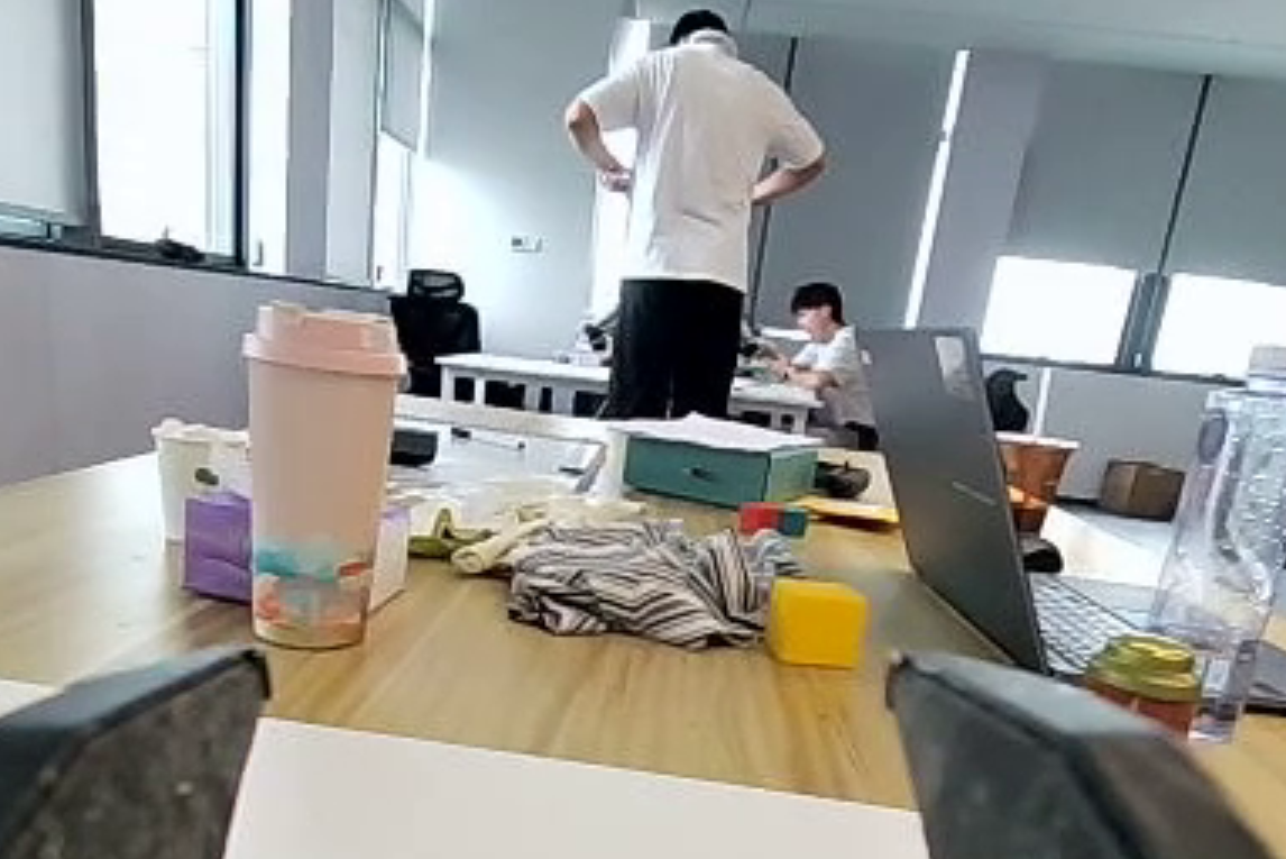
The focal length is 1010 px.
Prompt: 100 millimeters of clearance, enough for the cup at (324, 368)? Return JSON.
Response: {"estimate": true}

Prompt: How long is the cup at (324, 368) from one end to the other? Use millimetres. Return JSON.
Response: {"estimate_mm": 167}

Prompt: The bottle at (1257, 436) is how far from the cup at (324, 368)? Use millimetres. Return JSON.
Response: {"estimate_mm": 492}

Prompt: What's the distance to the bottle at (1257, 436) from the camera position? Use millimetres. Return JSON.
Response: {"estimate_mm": 549}

